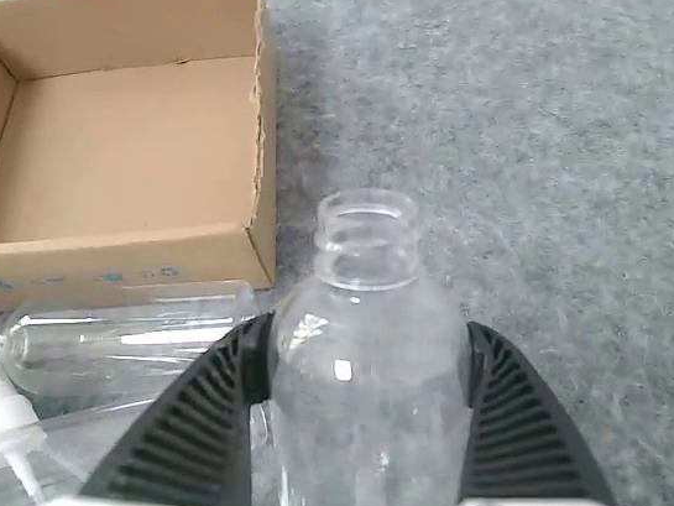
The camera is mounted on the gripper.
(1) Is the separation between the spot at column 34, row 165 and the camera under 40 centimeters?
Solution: yes
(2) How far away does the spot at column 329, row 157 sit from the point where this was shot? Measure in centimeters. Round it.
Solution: 30 centimeters
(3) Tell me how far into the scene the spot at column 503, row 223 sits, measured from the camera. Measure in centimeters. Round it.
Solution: 27 centimeters
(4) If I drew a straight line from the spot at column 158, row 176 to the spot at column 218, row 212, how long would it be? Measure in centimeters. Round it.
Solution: 4 centimeters
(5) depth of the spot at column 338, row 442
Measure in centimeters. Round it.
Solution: 12 centimeters
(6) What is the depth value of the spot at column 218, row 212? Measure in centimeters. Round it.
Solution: 29 centimeters
